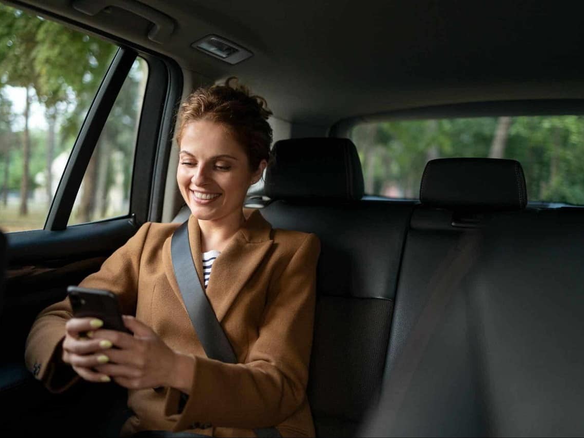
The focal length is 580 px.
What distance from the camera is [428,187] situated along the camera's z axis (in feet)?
7.19

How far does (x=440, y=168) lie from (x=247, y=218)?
763mm

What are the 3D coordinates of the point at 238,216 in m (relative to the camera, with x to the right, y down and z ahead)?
(-0.18, -0.01, 1.90)

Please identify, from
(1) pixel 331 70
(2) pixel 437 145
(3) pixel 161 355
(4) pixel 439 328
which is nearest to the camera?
(4) pixel 439 328

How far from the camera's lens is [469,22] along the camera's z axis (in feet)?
7.32

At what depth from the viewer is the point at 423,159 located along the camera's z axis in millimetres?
18047

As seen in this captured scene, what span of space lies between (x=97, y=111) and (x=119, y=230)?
506 millimetres

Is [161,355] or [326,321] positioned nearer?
[161,355]

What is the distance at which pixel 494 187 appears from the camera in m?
2.08

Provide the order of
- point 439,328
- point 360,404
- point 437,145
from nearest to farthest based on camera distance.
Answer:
point 439,328
point 360,404
point 437,145

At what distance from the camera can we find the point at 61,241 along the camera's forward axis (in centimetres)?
211

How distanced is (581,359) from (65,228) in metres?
1.89

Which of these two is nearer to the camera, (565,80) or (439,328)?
(439,328)

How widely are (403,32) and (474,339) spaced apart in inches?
67.5

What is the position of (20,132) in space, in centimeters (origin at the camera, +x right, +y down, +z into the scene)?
(-112, -36, 237)

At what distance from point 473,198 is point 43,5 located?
1.60 metres

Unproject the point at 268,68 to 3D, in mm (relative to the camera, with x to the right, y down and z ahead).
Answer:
(-110, -710, 2730)

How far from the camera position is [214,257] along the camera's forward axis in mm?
1829

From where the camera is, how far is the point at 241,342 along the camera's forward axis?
1655 mm

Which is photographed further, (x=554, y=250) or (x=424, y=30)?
(x=424, y=30)

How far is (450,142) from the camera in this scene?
15.7m

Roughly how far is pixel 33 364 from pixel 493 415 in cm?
121

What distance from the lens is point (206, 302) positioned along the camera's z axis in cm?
166
